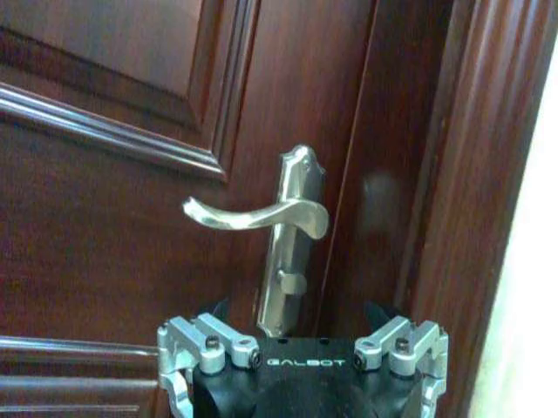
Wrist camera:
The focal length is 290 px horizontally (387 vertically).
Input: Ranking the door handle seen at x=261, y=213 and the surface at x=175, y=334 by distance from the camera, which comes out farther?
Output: The door handle seen at x=261, y=213
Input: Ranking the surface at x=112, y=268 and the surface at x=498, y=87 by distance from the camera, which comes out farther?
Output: The surface at x=112, y=268
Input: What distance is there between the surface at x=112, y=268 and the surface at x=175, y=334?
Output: Approx. 143 mm
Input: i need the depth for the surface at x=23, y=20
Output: Approx. 212 mm
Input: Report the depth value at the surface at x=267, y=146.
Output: Approx. 278 mm
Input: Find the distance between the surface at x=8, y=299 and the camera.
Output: Approx. 228 mm
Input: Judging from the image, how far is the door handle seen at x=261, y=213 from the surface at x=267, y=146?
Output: Approx. 67 mm
